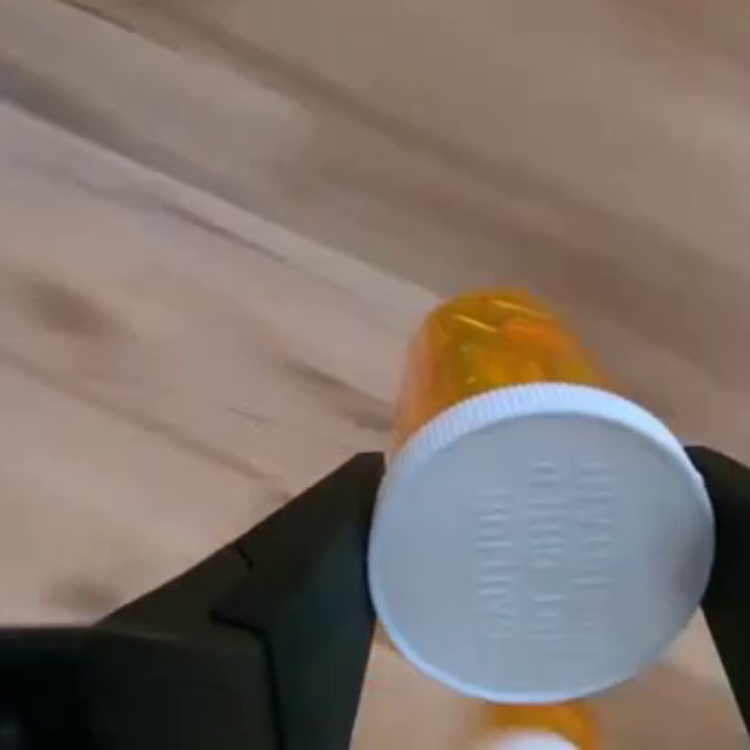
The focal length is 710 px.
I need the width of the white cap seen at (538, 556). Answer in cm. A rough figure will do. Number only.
4

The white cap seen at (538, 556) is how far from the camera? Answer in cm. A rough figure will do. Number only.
9

